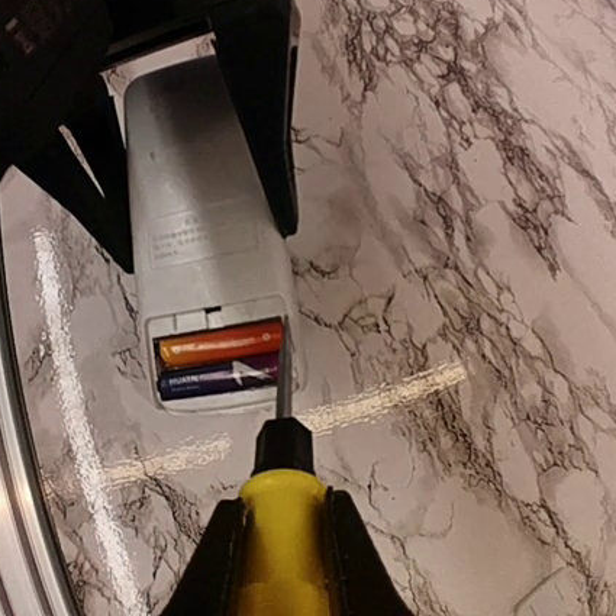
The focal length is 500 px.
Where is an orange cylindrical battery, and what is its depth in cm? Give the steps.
Location: (252, 339)
Edge pixels: (160, 355), (283, 334)
Apparent span = √((283 − 160)² + (355 − 334)²) = 125 px
Real span ≈ 4.2 cm
Distance = focal length × real span / apparent span = 500 × 4.2 / 125 = 16.8 cm
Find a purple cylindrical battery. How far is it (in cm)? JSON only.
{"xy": [248, 373], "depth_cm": 15.9}
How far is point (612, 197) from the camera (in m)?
0.36
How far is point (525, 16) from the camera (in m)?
0.43
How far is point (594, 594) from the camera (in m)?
0.26
